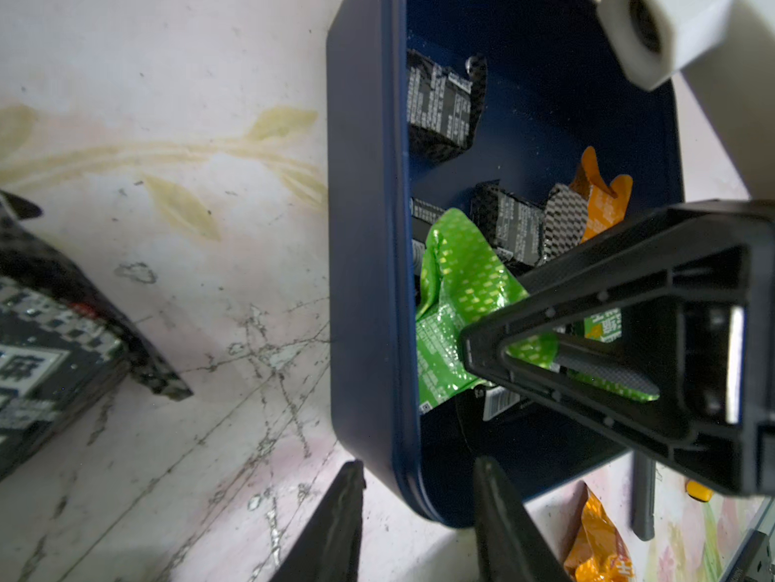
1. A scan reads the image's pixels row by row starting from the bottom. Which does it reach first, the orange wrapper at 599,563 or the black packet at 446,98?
the orange wrapper
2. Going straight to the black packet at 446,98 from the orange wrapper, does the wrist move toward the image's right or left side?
left
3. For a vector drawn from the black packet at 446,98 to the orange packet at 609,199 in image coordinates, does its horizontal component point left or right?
right
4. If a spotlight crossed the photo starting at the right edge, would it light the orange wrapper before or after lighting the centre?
before
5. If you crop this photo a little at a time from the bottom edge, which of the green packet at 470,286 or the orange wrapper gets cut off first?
the orange wrapper
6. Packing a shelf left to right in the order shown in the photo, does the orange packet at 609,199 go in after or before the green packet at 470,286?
after
